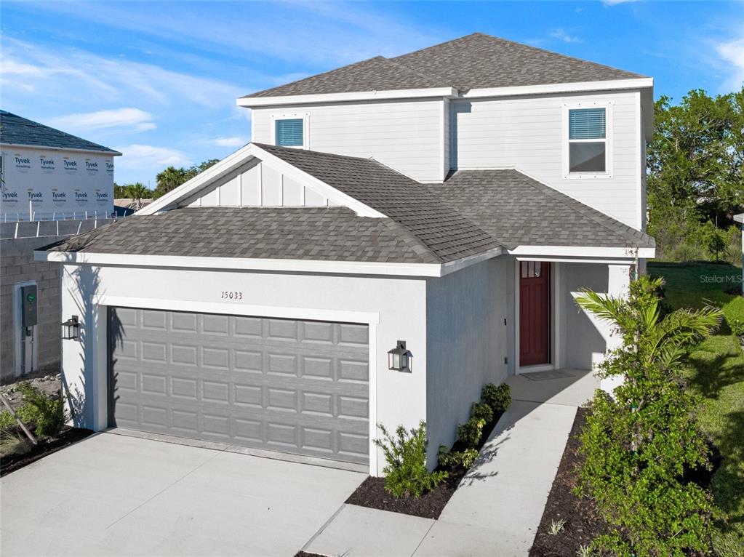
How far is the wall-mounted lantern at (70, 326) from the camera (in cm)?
1038.3
